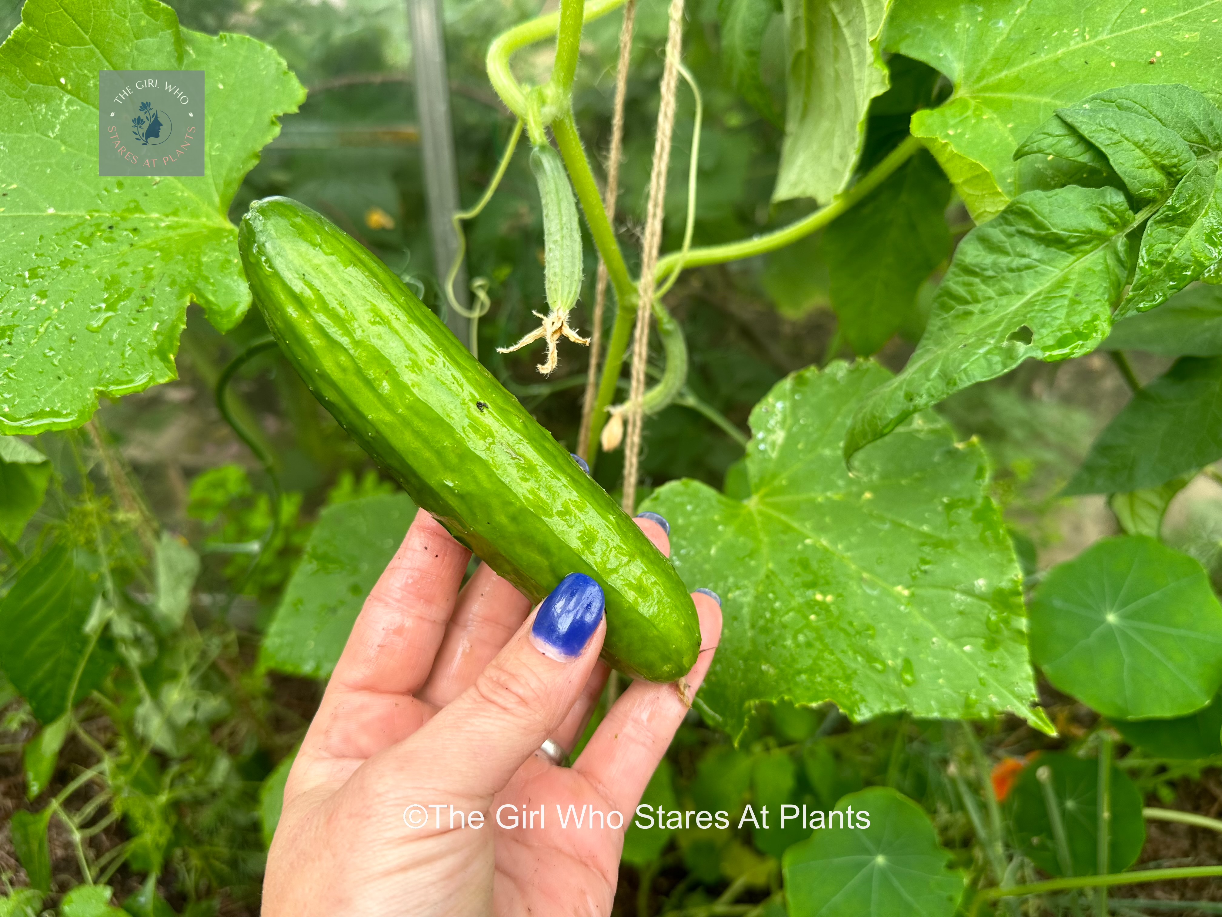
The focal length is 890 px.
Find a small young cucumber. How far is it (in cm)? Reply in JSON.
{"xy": [459, 435], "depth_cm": 22.0}
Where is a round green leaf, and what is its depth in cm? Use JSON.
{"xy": [1076, 816], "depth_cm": 34.4}
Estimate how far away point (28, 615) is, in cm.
30.4
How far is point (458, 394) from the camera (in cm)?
22.2
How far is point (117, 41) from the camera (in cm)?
25.9
